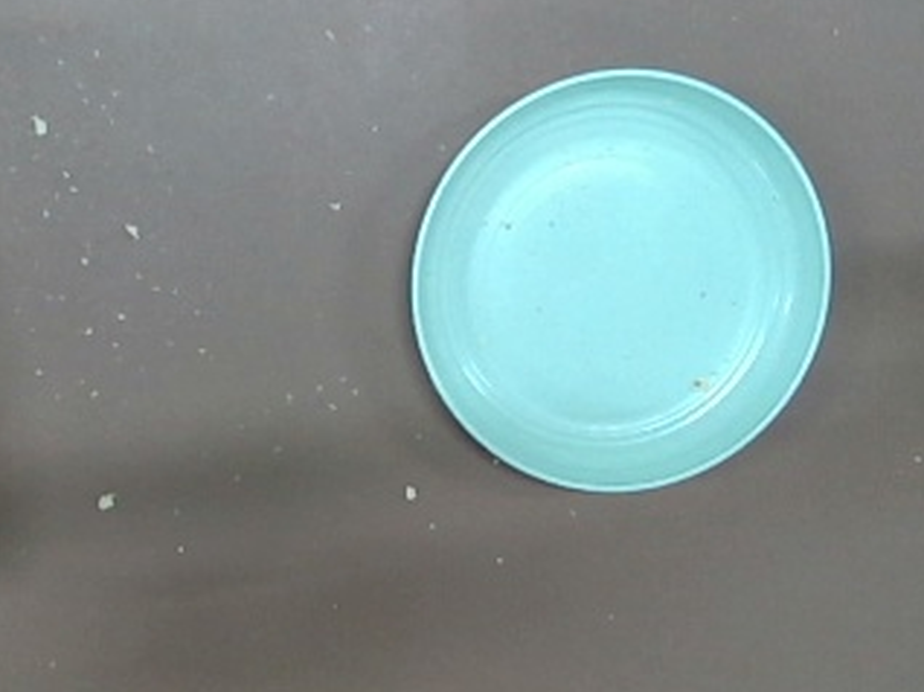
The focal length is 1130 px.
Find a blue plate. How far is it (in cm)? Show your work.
Position in the image: (623, 263)
Opposite edges: (621, 71), (621, 489)
Apparent span = 489 - 71 = 418 px
Physical span ~ 19.9 cm
Depth = focal length * physical span / apparent span = 1130 * 19.9 / 418 = 53.8 cm
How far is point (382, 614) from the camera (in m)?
0.574
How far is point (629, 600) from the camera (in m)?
0.575
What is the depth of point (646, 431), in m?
0.555
